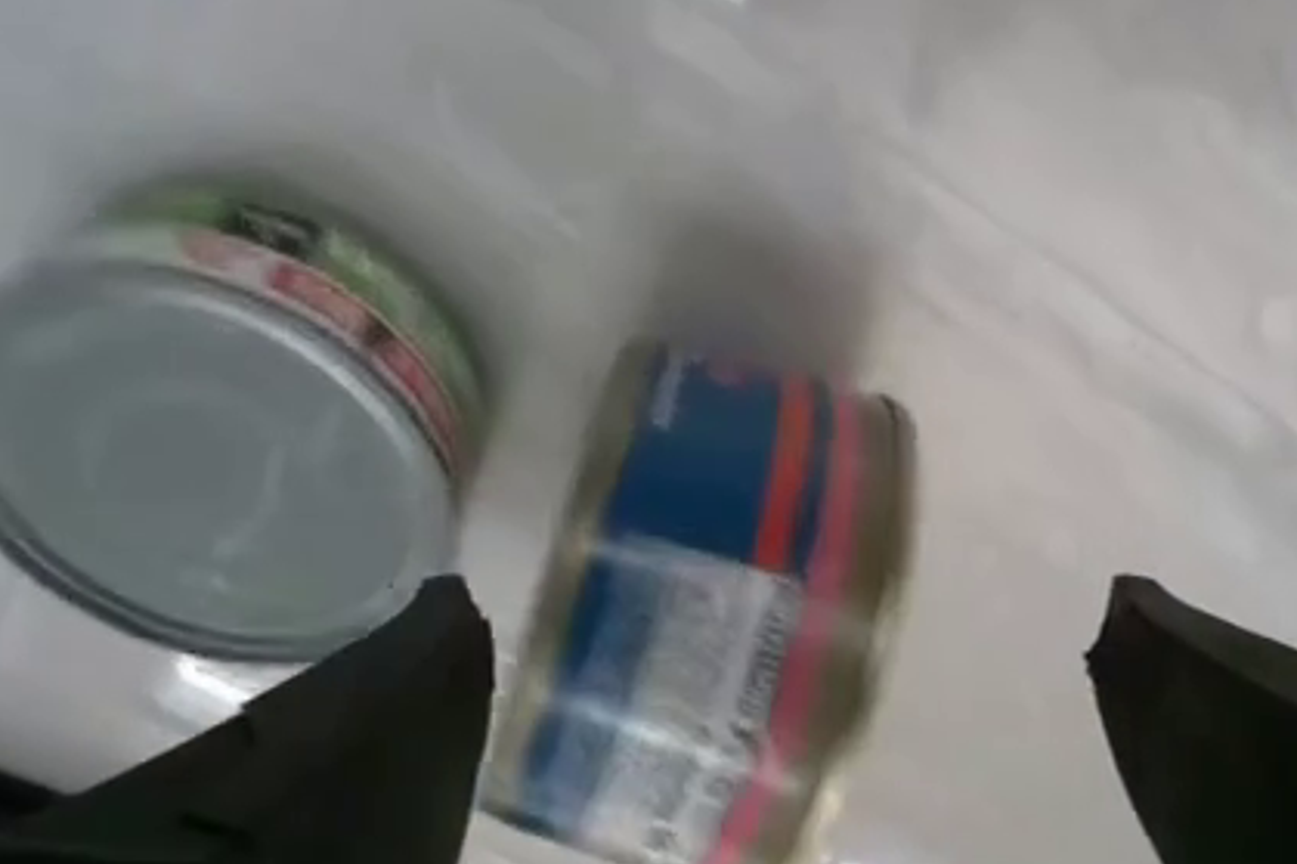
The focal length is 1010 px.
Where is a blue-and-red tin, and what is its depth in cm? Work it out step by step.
Pixel: (710, 624)
Edges: (556, 571), (880, 675)
Size in the image = √((880 − 556)² + (675 − 571)²) = 340 px
Physical size ≈ 3.7 cm
Distance from the camera = focal length × physical size ÷ size in the image = 1010 × 3.7 ÷ 340 = 11.0 cm
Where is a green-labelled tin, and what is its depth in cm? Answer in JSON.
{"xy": [196, 413], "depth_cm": 14.5}
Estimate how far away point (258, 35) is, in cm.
14.3
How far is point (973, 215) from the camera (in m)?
0.160
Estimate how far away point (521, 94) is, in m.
0.148
